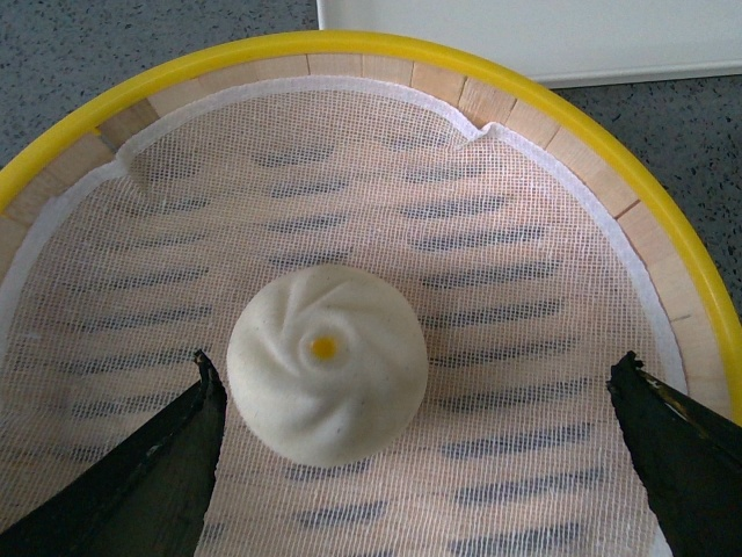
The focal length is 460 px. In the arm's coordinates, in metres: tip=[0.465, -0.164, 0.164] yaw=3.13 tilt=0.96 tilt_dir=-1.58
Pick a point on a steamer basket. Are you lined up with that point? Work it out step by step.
Steamer basket: pixel (550, 507)
Where the gripper would land if lowered vertically: (403, 399)
Gap right in the picture ~ 0.045 m
Gap up in the picture ~ -0.025 m
Picture right, in the arm's axes = (cos(yaw), sin(yaw)) = (cos(3.13), sin(3.13)) = (-1.000, 0.012)
Picture up, in the arm's axes = (-sin(yaw), cos(yaw)) = (-0.012, -1.000)
Move = gap right * picture right + gap up * picture up = 0.045 * (-1.000, 0.012) + (-0.025) * (-0.012, -1.000) = (-0.045, 0.026) m
New position = tip + move = (0.465, -0.164) + (-0.045, 0.026) = (0.420, -0.138) m
Distance to move = sqrt((-0.045)**2 + 0.026**2) = 0.052 m
Lined up (within 0.02 m)? 0.052 >= 0.02, so no
